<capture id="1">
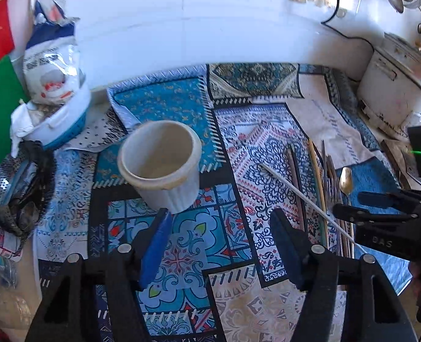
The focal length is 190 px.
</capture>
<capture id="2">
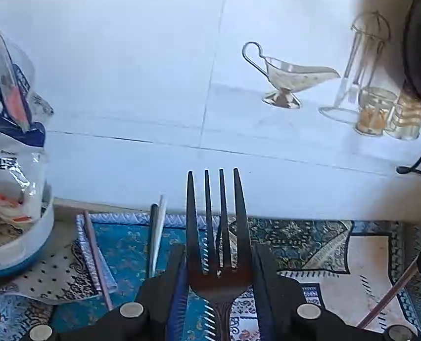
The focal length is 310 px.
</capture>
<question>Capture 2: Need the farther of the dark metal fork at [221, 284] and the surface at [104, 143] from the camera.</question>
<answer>the surface at [104, 143]</answer>
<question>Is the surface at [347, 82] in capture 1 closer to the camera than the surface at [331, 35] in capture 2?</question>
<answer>nope</answer>
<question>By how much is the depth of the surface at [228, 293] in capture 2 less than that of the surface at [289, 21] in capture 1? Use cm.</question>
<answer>18.2cm</answer>
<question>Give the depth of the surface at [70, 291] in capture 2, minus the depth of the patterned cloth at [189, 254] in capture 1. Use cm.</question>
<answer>15.4cm</answer>
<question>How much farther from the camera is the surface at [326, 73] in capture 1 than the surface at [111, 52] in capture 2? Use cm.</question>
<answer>5.5cm</answer>
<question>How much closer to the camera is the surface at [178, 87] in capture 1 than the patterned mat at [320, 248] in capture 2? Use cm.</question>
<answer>11.0cm</answer>
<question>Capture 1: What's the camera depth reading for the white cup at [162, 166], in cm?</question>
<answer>22.2cm</answer>
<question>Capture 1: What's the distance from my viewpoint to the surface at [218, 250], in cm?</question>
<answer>22.0cm</answer>
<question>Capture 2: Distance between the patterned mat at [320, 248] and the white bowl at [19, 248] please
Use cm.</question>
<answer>47.7cm</answer>
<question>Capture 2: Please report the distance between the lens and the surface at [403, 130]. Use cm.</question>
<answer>40.4cm</answer>
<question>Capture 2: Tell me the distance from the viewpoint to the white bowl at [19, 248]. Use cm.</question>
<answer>31.2cm</answer>
